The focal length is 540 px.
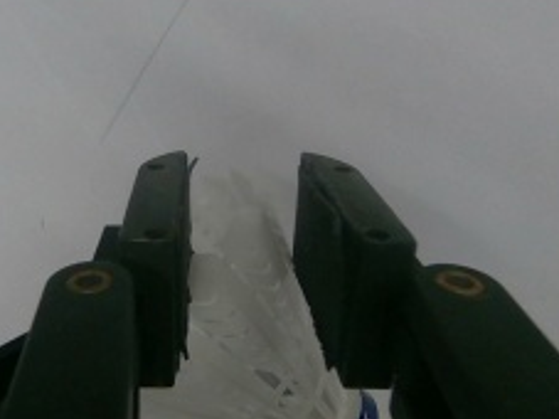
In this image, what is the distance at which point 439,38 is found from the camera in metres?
0.170

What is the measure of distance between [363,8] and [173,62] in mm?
61

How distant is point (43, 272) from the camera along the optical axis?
0.463 ft

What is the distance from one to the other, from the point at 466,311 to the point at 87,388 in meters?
0.046

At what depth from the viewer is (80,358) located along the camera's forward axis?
2.22 inches

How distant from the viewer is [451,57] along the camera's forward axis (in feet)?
0.556

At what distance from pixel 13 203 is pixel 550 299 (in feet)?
0.502

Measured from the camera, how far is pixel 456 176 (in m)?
0.164

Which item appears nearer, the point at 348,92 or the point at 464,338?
the point at 464,338

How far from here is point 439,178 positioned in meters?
0.163

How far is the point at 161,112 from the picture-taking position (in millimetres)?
153

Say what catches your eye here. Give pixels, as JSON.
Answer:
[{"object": "shuttlecock", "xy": [259, 306]}]

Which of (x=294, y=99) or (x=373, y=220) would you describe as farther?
(x=294, y=99)

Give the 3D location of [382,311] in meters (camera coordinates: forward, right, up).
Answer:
(0.079, 0.014, -0.014)

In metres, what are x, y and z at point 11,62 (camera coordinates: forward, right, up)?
(0.148, -0.080, 0.044)

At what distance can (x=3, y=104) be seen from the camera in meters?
0.146

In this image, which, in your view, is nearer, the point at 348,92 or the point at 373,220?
the point at 373,220
